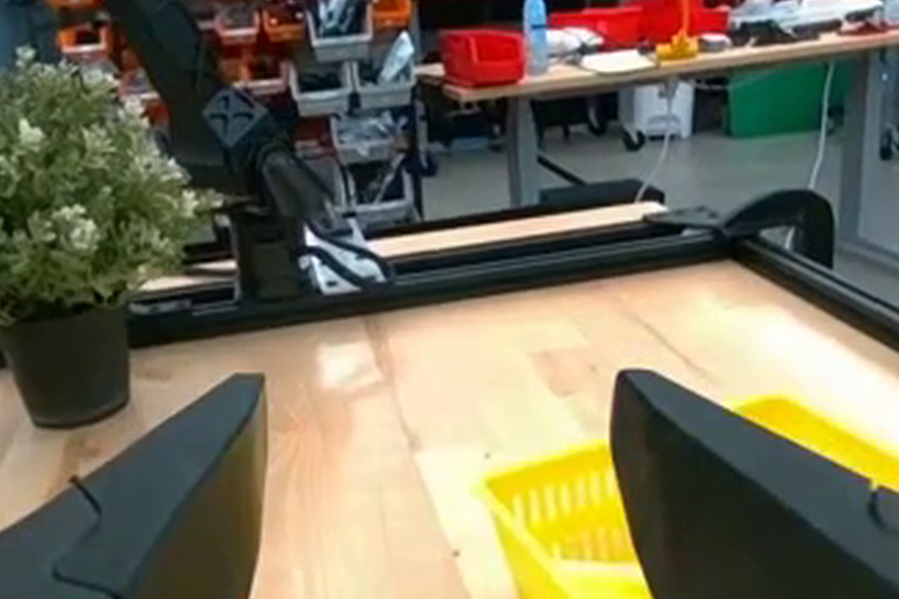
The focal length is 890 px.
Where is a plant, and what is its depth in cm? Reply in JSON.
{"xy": [37, 197], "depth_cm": 48.9}
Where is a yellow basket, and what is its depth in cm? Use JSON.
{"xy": [552, 498], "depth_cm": 36.1}
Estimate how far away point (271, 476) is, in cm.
47.8
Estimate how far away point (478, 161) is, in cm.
391.4
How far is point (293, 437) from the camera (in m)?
0.515
